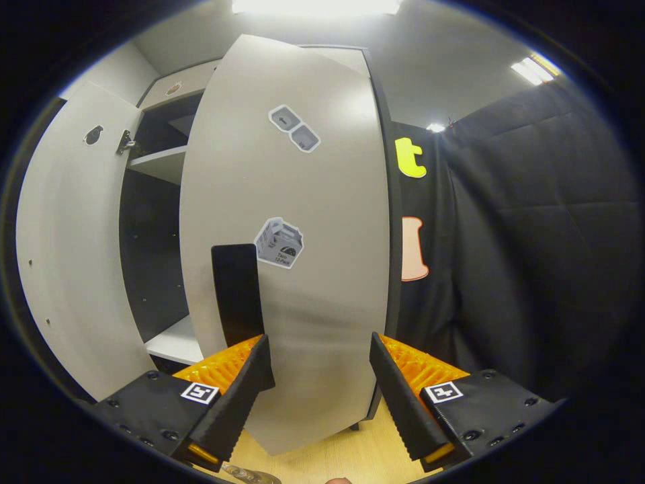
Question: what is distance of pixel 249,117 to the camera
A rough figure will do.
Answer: 25 cm

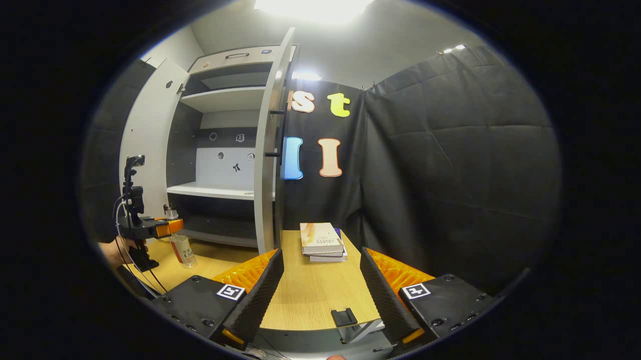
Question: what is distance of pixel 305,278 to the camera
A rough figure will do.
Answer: 56 cm

